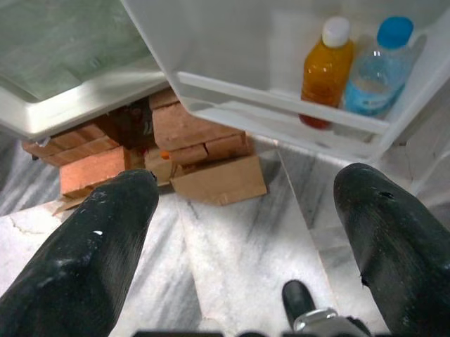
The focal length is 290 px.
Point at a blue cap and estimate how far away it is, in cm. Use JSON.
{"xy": [396, 28], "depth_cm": 26.5}
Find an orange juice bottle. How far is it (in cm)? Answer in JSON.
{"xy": [328, 61], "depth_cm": 34.0}
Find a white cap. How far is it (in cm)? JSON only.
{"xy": [336, 27], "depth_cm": 30.7}
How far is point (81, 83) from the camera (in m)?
0.677
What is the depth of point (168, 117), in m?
0.664
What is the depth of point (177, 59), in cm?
43.3
